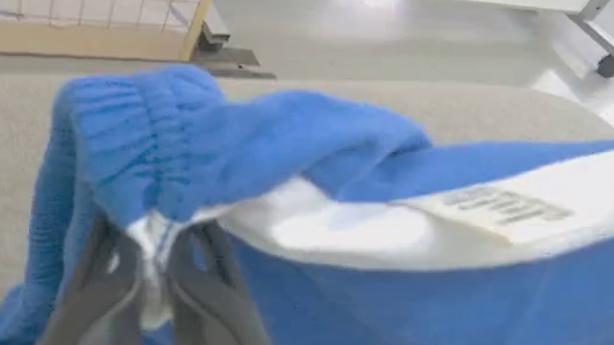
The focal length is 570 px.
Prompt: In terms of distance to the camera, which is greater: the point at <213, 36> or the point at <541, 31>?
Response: The point at <541, 31>

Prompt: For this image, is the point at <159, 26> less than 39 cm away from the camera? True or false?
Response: False

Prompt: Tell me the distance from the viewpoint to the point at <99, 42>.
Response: 90.0 cm

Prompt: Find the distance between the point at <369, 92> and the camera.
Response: 52.3 cm

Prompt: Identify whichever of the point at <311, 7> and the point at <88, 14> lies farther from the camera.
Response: The point at <311, 7>

